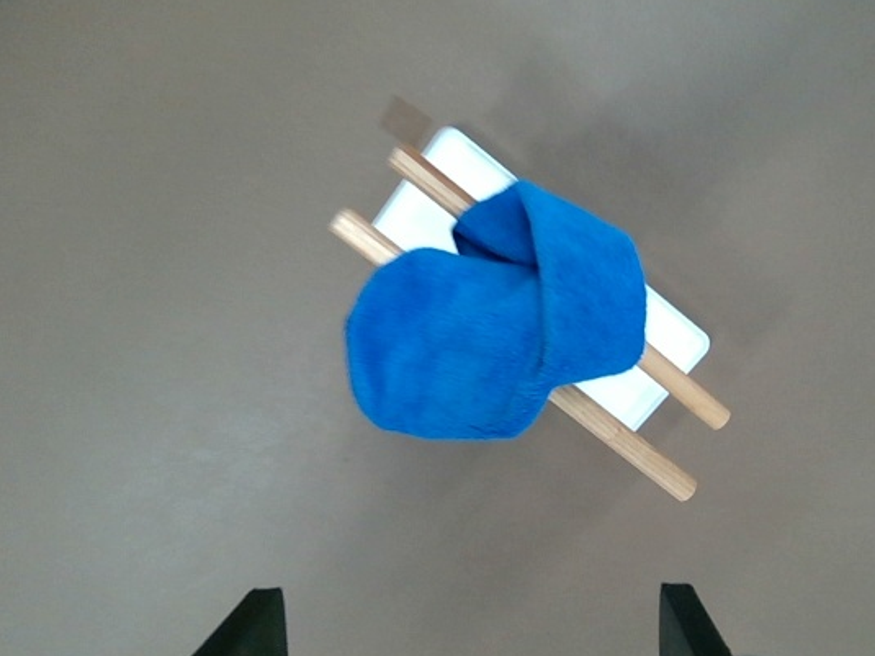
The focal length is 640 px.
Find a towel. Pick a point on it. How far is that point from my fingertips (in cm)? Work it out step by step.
Where the fingertips would meet: pixel (475, 598), depth ≈ 16.4 cm
Towel: pixel (462, 342), depth ≈ 29.3 cm
Forward = object depth - fingertip depth = 29.3 - 16.4 = 12.9 cm
Right of the fingertips ≈ -1.4 cm
Down from the fingertips ≈ -7.0 cm
Total distance = √(forward² + right² + down²) = √(12.9² + (-1.4)² + (-7.0)²) = 14.7 cm
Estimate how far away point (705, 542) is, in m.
0.508
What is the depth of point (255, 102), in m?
0.426
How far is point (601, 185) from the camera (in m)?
0.437
